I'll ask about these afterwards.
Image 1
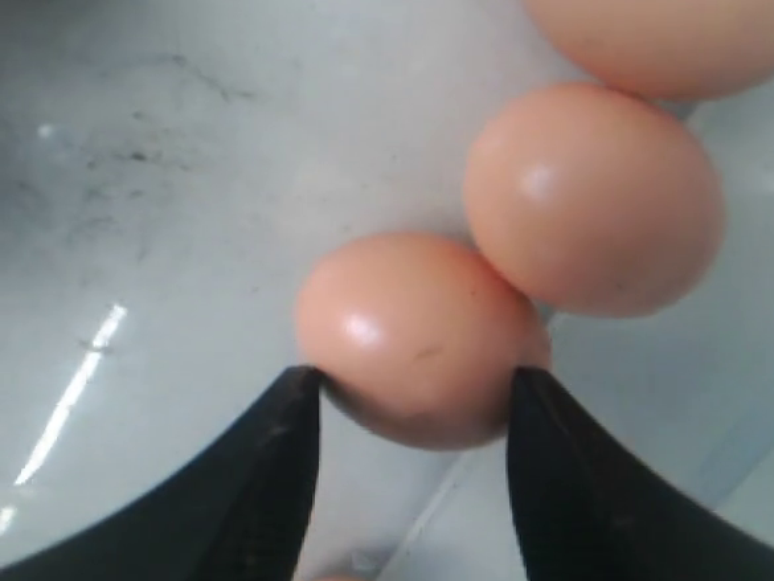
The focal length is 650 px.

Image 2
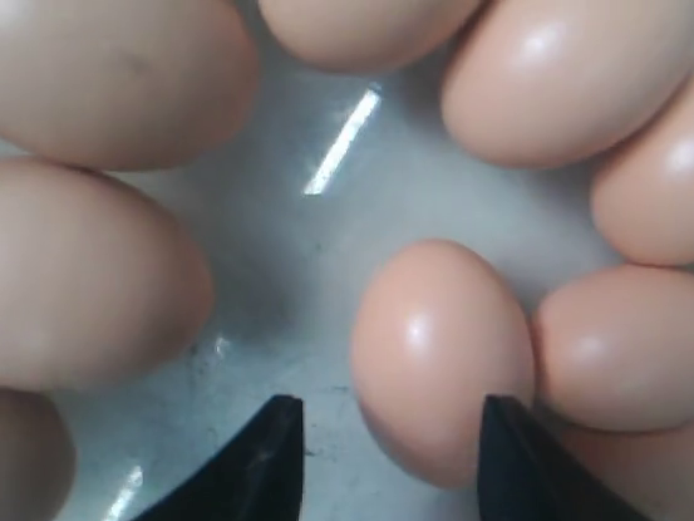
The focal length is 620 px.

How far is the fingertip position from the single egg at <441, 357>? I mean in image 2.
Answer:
2cm
